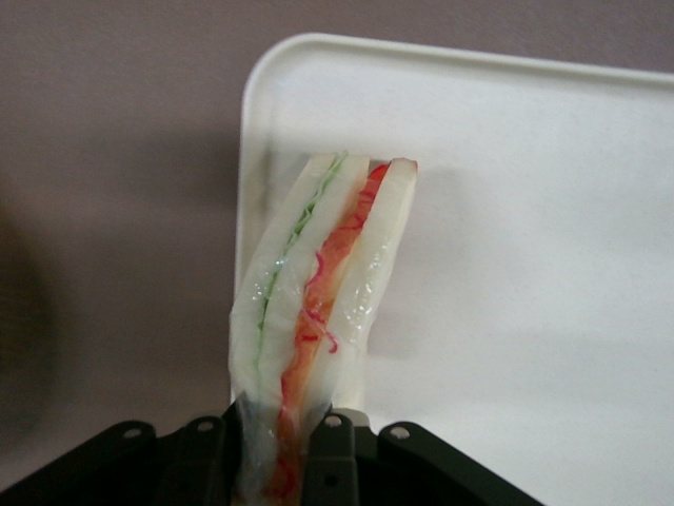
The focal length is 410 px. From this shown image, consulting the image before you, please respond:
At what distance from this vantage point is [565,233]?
0.667ft

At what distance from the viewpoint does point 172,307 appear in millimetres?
249

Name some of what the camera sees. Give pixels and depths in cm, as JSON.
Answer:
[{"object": "sandwich", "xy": [317, 306], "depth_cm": 12.8}, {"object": "cream tray", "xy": [527, 265], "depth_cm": 21.1}]

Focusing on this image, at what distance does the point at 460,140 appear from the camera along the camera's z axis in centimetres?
19.6

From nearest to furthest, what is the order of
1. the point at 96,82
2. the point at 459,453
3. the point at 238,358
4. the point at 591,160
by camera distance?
the point at 459,453 < the point at 238,358 < the point at 591,160 < the point at 96,82

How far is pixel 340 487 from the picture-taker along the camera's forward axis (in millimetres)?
80

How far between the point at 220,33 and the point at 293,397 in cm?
17.5

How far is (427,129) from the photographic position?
197 millimetres

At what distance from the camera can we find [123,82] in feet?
0.69

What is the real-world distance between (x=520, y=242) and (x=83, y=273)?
0.25 metres

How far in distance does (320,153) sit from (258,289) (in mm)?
98

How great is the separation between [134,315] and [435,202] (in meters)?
0.19

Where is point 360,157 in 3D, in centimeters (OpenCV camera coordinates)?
(0.8, -4.0, 16.0)

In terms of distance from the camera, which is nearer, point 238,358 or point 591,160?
point 238,358

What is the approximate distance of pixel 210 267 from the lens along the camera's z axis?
0.779 feet

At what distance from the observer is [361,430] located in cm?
10.9

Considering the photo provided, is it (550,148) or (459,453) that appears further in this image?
(550,148)

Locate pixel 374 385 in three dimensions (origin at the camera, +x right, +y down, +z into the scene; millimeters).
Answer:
(21, 76, 245)
